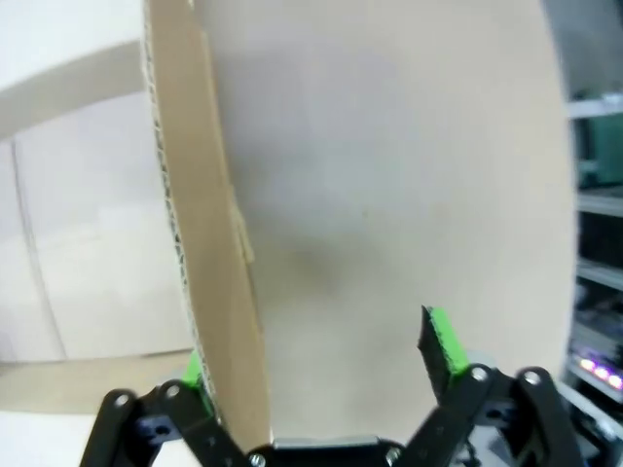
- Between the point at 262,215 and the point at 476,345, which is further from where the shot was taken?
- the point at 476,345
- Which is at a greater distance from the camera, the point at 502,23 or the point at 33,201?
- the point at 502,23
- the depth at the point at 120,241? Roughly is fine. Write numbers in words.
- twenty-nine centimetres
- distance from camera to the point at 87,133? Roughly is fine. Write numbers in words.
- twenty-seven centimetres
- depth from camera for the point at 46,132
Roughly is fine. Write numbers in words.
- twenty-six centimetres
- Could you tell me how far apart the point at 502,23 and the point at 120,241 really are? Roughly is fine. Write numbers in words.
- forty-seven centimetres
